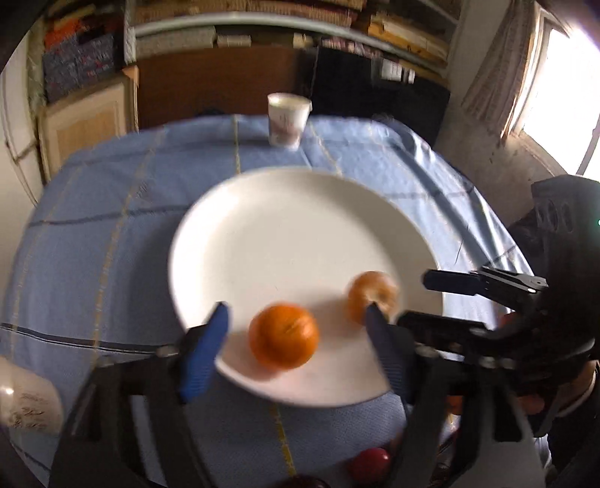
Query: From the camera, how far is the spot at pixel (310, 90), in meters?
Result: 0.94 m.
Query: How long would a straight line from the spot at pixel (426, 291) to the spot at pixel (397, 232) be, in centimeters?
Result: 8 cm.
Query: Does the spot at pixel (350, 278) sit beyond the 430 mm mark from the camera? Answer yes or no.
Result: No.
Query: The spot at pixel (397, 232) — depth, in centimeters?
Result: 26 cm.
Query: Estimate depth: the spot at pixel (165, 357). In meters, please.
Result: 0.07 m.
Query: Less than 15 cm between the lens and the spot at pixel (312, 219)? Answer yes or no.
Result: No.
